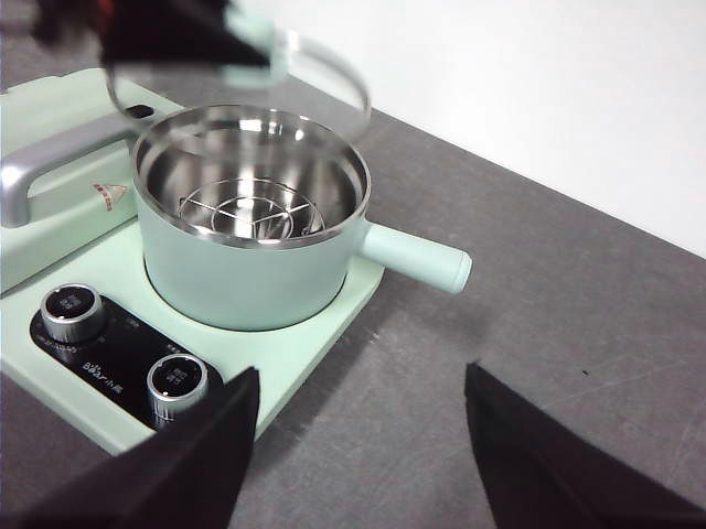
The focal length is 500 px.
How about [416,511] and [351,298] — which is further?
[351,298]

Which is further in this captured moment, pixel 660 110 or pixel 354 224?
pixel 660 110

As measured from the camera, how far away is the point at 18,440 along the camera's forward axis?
12.36 inches

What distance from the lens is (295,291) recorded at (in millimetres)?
328

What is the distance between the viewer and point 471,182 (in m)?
0.650

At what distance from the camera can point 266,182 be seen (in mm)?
391

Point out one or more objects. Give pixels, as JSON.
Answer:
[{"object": "wire rack", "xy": [248, 209]}]

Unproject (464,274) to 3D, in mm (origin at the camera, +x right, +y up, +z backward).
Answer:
(71, -9, -340)

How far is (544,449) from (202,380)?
24.6cm

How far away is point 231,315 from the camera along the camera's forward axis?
331 millimetres

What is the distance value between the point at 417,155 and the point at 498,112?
0.120 m

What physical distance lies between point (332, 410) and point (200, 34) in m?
0.265

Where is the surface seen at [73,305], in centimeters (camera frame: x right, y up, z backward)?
(-17.7, -2.7, -30.6)

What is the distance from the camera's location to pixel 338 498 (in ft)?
1.085

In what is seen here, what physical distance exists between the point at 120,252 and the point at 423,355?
0.834ft

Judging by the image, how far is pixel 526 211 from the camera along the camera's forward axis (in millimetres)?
629

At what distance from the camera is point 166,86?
661 millimetres

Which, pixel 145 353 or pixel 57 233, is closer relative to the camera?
pixel 145 353
